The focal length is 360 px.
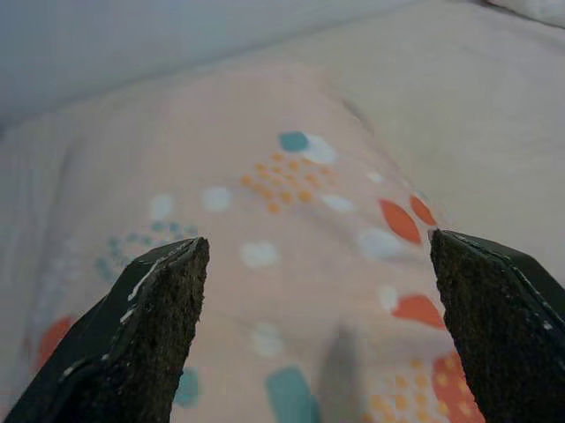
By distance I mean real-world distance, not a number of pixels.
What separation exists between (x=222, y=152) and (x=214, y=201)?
0.053 m

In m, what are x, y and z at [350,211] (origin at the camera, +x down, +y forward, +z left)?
(0.000, 0.210, -0.037)

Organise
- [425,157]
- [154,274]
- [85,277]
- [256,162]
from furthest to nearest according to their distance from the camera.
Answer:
1. [425,157]
2. [256,162]
3. [85,277]
4. [154,274]

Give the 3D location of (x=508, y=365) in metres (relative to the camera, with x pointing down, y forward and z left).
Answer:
(0.030, 0.070, -0.043)

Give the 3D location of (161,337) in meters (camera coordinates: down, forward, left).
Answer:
(0.026, 0.074, 0.026)

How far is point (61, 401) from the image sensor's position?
0.053m

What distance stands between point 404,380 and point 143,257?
11.9cm

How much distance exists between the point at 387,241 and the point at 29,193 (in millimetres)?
632

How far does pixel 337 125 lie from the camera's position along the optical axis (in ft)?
0.883

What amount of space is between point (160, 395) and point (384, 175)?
19.8 cm

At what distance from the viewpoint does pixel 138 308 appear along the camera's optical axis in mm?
67

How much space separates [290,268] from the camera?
19.1 centimetres

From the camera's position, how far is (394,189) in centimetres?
23.4

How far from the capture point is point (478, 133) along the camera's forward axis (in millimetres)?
495

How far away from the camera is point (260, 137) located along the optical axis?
272 mm

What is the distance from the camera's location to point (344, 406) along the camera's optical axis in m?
0.141

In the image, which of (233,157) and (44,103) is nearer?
(233,157)

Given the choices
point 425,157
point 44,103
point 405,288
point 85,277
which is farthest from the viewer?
point 44,103

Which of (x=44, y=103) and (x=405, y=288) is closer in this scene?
(x=405, y=288)

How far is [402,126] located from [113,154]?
39.5 centimetres

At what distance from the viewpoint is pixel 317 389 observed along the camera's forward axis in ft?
0.476

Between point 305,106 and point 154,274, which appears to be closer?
point 154,274

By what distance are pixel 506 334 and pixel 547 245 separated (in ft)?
1.190
